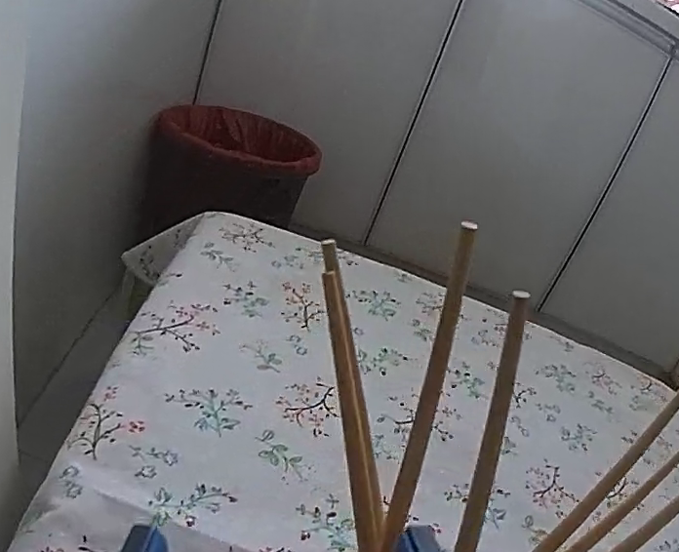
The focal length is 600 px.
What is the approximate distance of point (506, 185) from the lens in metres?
1.126

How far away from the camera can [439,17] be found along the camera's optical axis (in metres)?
0.985

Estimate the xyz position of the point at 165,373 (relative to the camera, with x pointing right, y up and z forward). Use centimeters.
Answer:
(-11.9, -6.5, 39.6)

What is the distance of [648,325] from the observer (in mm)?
1242

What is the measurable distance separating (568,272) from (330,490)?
98.3cm

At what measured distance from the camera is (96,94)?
24.67 inches

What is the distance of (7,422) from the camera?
333 millimetres

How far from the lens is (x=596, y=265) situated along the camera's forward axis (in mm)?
1188

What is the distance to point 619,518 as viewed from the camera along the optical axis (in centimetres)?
21.2

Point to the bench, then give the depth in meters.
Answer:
(209, 403), 0.387 meters

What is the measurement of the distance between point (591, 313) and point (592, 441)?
2.638 ft

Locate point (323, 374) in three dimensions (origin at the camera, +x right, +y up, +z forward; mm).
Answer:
(-12, -74, 454)

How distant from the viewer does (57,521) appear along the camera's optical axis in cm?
27.3

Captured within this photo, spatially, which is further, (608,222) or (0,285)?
(608,222)

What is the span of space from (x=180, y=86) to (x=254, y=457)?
0.782 metres

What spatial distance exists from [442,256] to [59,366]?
30.08 inches

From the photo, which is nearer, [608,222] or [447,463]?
[447,463]

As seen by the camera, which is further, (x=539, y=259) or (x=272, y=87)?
(x=539, y=259)
